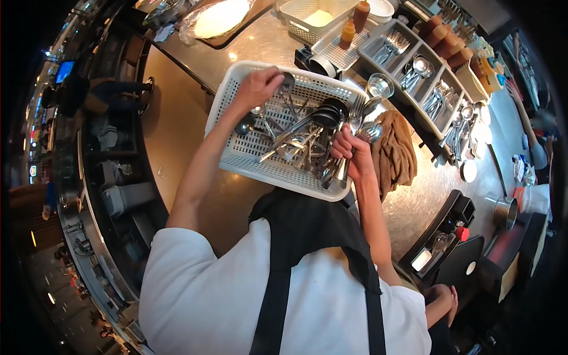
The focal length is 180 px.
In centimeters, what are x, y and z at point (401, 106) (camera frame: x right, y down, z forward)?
(37.1, -25.2, 47.1)

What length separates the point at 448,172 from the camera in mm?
489

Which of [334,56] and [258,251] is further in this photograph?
[334,56]

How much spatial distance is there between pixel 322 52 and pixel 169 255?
674 mm

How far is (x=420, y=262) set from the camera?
49.8cm

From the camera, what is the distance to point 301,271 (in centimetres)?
20.9

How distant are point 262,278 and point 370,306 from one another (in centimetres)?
14.9

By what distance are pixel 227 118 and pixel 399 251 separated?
699 mm

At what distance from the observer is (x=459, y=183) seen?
19.03 inches

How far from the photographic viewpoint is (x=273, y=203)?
45.6cm

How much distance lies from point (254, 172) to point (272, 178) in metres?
0.05

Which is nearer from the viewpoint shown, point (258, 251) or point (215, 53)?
point (258, 251)

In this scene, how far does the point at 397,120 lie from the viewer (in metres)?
0.48

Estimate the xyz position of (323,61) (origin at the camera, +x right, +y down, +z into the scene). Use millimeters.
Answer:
(98, -334, 410)

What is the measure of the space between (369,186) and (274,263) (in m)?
0.28

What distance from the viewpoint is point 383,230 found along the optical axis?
0.38m

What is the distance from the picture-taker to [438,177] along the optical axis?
49.8 centimetres

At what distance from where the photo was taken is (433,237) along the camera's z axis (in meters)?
0.47

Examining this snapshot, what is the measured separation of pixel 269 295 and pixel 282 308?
2.0cm

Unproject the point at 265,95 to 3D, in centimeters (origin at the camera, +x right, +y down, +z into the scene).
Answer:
(-4.7, -18.3, 34.8)
